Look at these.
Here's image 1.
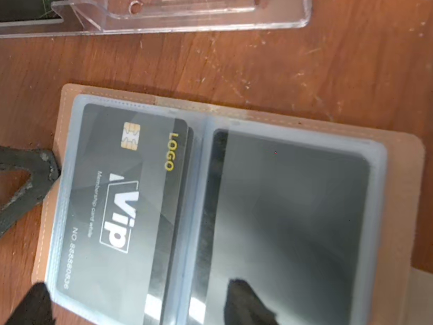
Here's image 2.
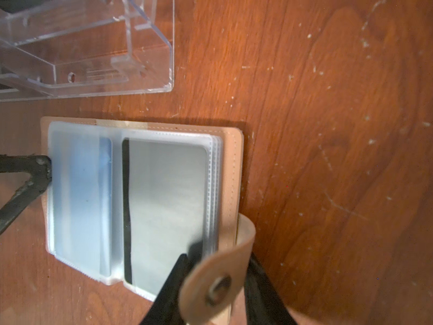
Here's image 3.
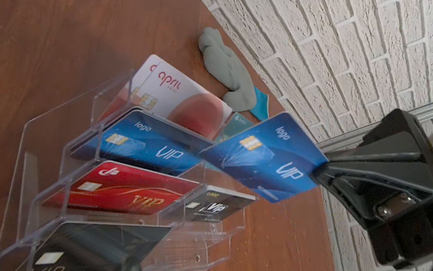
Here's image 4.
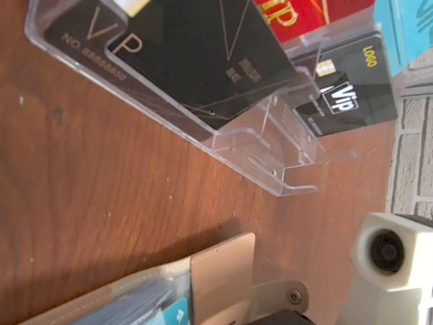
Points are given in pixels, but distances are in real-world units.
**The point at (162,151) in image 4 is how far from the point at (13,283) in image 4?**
0.078 m

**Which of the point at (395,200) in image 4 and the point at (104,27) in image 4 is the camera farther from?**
The point at (395,200) in image 4

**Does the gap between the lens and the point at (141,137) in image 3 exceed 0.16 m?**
Yes

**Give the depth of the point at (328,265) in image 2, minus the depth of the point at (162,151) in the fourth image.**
-0.069 m

